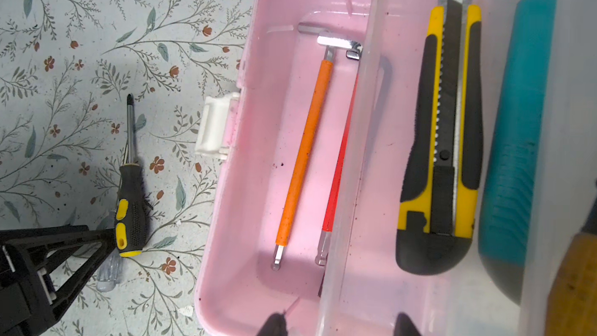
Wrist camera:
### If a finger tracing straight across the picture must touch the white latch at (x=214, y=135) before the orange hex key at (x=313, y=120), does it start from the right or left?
left

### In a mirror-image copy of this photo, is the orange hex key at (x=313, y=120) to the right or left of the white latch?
left

